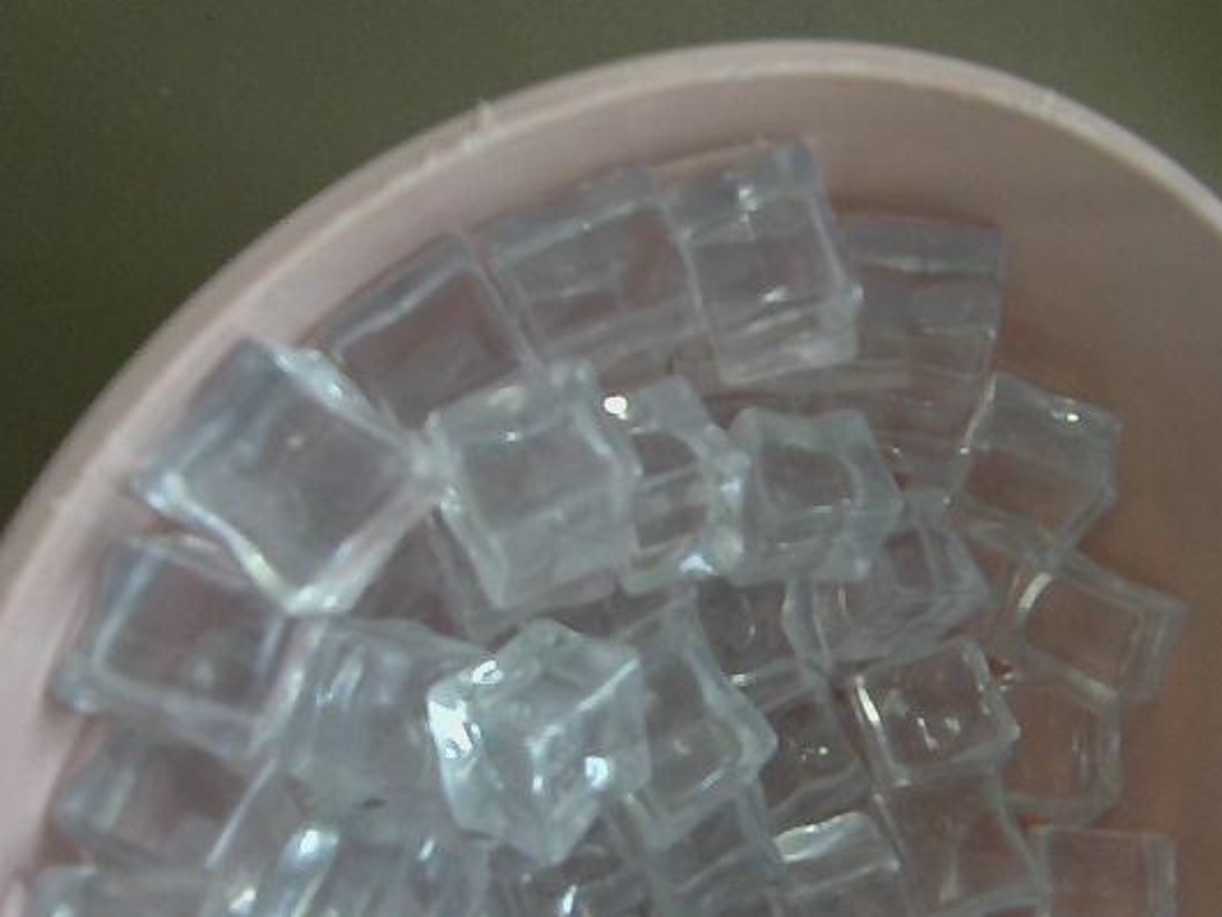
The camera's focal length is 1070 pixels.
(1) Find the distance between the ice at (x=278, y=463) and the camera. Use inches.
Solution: 5.0 inches.
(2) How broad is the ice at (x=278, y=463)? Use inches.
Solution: 1.2 inches.
